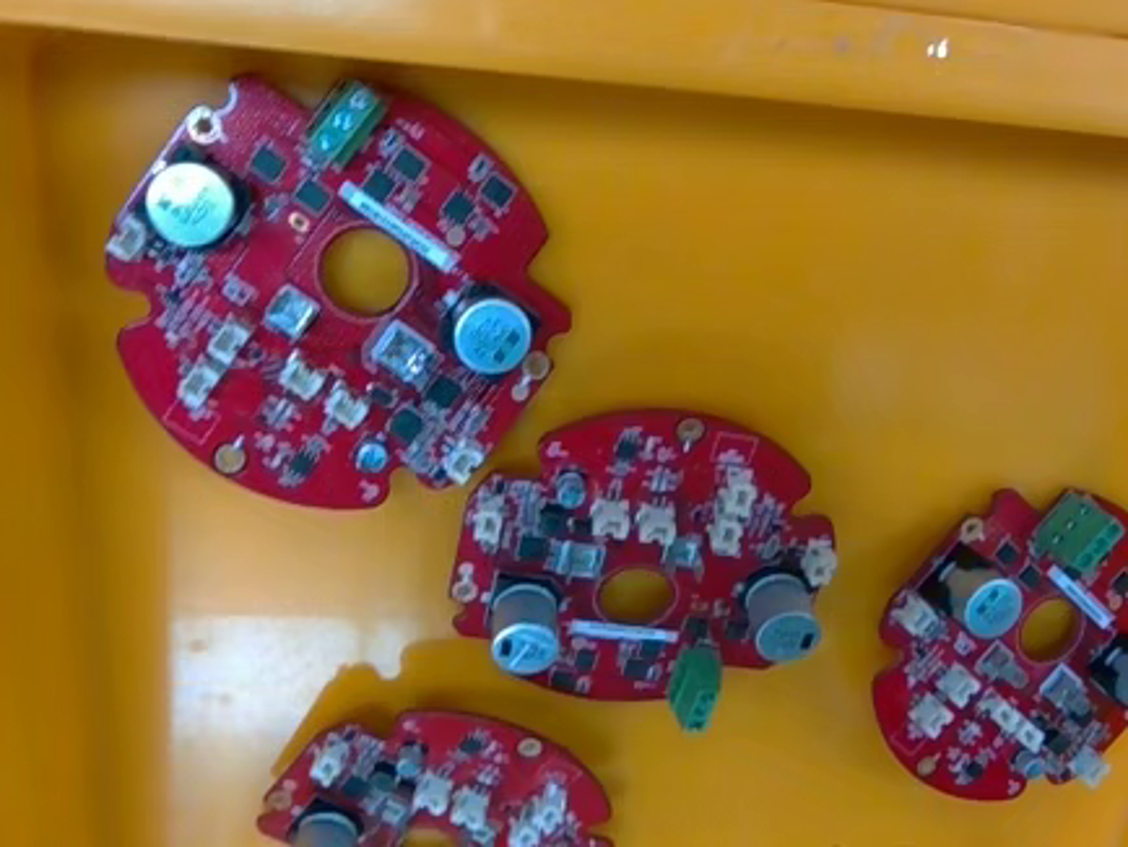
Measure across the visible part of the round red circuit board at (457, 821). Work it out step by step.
Physical size ≈ 9.0 cm
Opposite edges: (261, 816), (601, 825)
Size in the image = √((601 - 261)² + (825 - 816)²) = 340 px
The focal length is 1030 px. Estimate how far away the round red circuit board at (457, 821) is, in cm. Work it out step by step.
Distance from the camera = focal length × physical size / size in the image = 1030 × 9.0 / 340 = 27.3 cm
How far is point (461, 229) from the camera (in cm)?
22.0
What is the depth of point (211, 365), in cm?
21.4
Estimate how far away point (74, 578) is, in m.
0.240
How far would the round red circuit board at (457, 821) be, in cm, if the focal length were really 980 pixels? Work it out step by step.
Distance from the camera = focal length × physical size / size in the image = 980 × 9.0 / 340 = 25.9 cm
